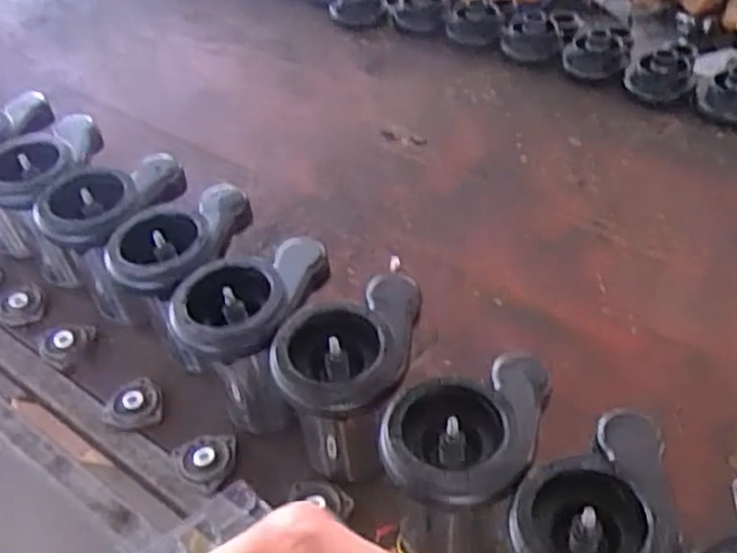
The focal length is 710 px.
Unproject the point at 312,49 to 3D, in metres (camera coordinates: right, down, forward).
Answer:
(-0.110, -0.455, 1.436)

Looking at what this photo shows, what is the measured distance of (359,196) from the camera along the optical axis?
3.556 feet

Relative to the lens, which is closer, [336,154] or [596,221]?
[596,221]

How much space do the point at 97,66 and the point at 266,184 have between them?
595 mm

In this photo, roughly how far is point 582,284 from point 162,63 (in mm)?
988

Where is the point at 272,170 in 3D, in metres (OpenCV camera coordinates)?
(-0.156, -0.174, 1.181)

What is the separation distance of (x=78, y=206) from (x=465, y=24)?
858 millimetres

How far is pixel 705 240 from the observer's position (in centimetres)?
98.3

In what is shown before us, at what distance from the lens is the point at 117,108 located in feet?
4.493

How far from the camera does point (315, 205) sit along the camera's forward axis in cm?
108.6

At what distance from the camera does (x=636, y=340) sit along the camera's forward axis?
883 millimetres

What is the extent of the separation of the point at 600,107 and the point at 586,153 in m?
0.124

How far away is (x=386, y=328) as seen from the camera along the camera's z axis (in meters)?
0.677

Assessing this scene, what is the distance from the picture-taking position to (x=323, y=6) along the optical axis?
154.4cm

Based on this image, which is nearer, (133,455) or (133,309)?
(133,455)

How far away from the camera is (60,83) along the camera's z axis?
1422 millimetres

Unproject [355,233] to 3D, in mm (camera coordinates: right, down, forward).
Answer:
(-18, -62, 1034)

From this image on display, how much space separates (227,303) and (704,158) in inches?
33.09

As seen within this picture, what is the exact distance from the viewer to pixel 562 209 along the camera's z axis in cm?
104.9

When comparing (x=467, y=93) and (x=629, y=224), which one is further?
(x=467, y=93)

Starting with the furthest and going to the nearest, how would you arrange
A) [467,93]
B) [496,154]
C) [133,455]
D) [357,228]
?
[467,93]
[496,154]
[357,228]
[133,455]

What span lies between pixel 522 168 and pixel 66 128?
0.674 m

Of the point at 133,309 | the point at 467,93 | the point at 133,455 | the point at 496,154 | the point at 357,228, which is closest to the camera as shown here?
the point at 133,455
